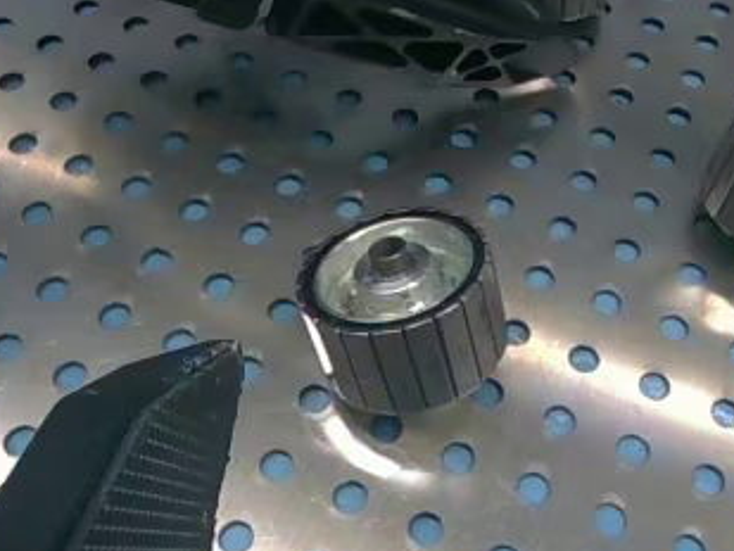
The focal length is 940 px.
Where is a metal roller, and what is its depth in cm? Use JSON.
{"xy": [402, 309], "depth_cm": 18.8}
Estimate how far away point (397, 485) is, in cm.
19.8
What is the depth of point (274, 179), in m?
0.244
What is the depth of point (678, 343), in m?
0.224
